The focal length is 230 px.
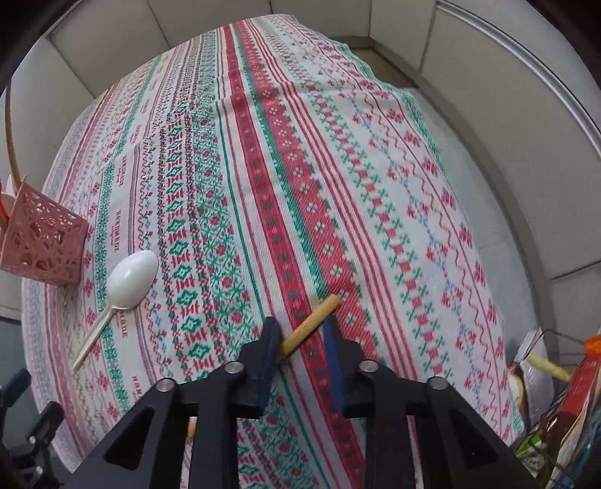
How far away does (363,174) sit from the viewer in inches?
5.77

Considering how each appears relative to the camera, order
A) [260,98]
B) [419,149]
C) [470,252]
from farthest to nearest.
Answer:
[260,98] > [419,149] > [470,252]

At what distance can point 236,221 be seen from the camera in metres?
0.146

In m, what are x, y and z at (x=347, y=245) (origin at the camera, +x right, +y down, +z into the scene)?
(0.027, -0.011, 0.136)

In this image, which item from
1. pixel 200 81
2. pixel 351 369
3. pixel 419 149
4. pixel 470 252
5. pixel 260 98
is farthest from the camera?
pixel 200 81

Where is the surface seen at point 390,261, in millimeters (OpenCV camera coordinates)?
(53, -1, 132)

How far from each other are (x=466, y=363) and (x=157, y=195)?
260 millimetres

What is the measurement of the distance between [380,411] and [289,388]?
0.250 ft

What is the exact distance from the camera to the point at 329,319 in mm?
119

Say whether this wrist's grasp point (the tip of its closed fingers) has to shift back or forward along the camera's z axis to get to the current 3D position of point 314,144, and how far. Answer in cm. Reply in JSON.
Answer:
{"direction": "forward", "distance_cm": 2.6}

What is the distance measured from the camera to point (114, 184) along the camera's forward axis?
17.0 cm

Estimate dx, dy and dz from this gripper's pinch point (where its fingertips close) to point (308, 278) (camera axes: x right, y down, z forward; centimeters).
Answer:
(0.2, -2.8, 0.5)

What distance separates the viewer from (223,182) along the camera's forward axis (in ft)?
0.505

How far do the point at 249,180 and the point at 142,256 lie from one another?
0.097 m

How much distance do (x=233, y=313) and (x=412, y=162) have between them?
6.38 inches

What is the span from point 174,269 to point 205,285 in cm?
2.9

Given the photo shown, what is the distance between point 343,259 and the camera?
5.28 inches

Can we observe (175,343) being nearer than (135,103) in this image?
Yes

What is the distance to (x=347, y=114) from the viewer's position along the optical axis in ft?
0.528

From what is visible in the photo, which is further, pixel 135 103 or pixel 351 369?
pixel 135 103

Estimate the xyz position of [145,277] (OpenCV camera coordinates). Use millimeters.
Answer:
(-111, 9, 137)

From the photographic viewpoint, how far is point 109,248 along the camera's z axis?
15.2 cm

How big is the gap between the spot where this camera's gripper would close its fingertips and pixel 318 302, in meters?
0.017

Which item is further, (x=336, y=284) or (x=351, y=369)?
(x=336, y=284)

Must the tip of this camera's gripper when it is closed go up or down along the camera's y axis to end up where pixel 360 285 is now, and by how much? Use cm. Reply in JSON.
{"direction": "up", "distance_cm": 2.5}

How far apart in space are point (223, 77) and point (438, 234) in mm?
284

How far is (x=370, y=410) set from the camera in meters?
0.063
